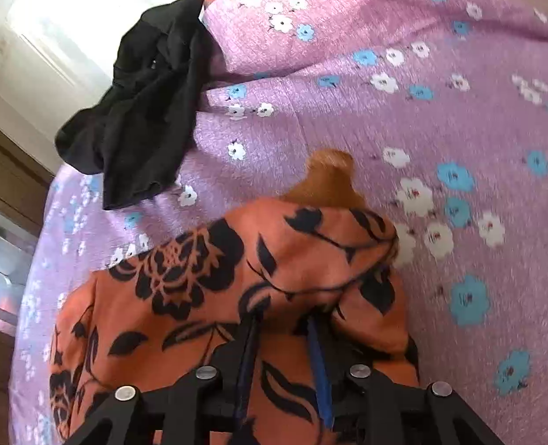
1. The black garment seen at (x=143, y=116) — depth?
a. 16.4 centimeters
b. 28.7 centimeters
b
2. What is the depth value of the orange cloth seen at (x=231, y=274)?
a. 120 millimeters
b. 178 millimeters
a
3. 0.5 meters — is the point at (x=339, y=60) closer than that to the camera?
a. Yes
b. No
a
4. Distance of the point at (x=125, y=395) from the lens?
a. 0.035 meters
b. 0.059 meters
b
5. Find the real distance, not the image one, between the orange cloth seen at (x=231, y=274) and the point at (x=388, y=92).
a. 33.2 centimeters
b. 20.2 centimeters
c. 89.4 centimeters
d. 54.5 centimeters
b
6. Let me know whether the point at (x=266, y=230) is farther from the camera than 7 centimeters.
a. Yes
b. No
a
